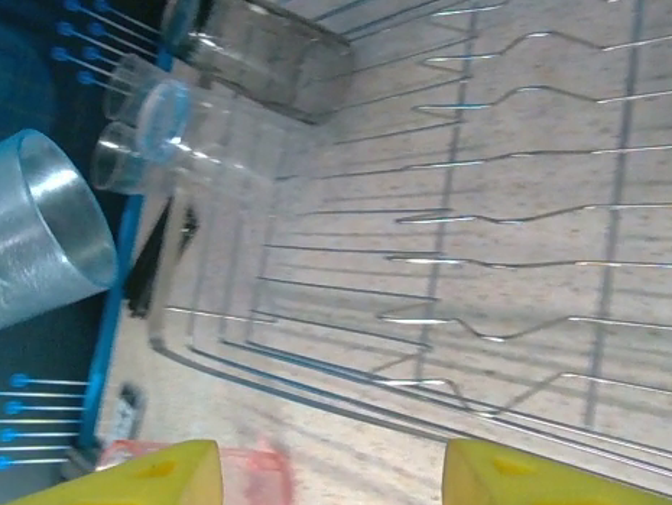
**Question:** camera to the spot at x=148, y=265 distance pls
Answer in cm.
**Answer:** approx. 68.8 cm

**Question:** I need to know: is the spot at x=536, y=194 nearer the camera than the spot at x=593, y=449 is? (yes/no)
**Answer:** no

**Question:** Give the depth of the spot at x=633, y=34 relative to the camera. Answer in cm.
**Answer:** approx. 33.7 cm

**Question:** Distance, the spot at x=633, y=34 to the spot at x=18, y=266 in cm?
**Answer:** approx. 35.2 cm

